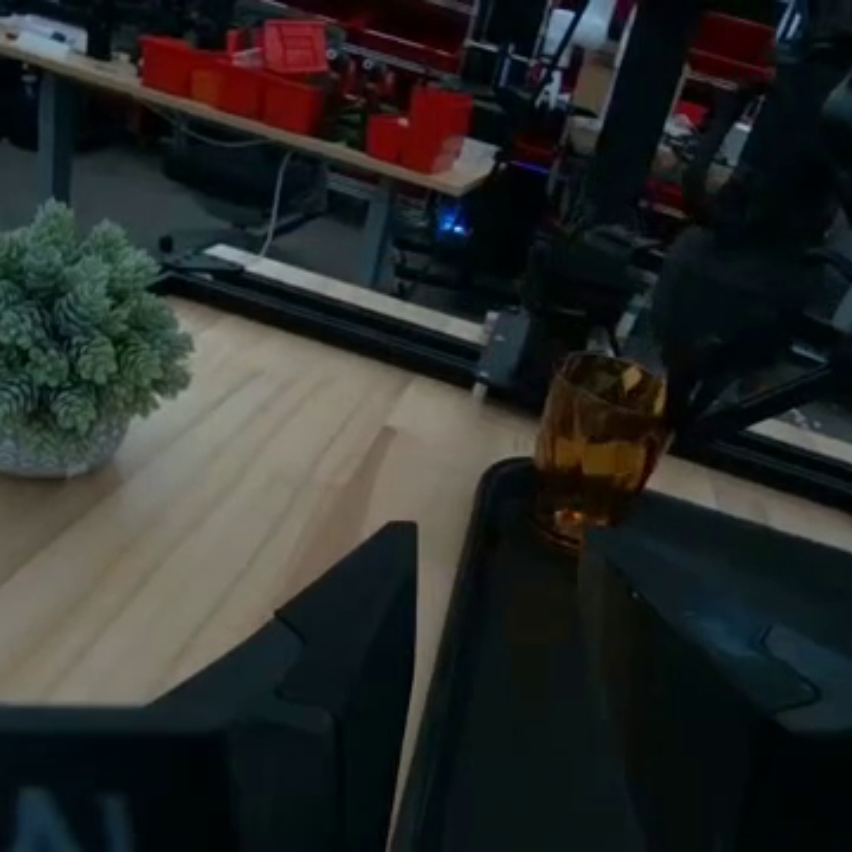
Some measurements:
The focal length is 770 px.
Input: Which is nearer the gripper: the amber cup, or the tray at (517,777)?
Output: the tray
